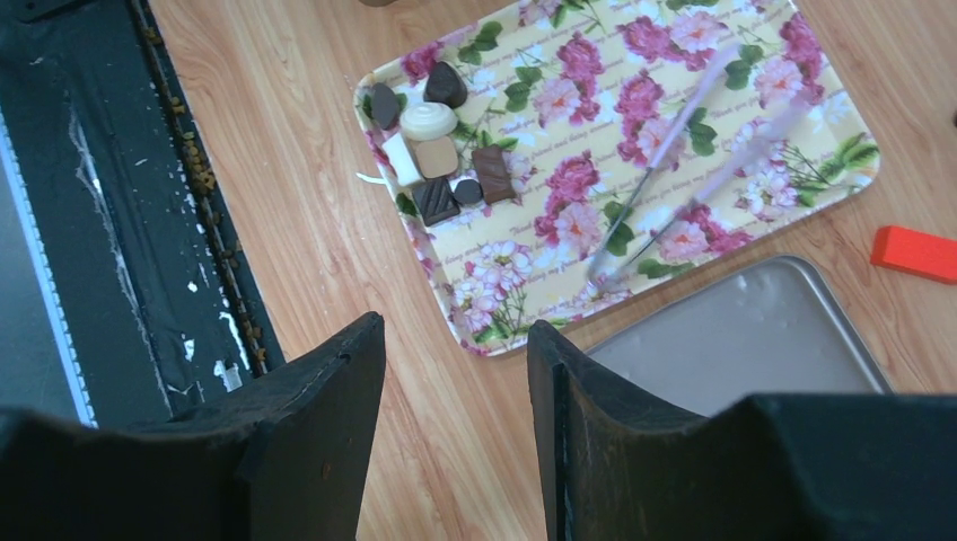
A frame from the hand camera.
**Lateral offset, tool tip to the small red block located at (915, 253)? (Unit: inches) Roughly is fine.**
right 11 inches

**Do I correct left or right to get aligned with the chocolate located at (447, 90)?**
left

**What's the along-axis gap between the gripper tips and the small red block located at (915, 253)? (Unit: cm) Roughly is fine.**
~12 centimetres

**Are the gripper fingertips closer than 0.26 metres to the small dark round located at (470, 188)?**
yep

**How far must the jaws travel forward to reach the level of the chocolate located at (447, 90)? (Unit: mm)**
~221 millimetres

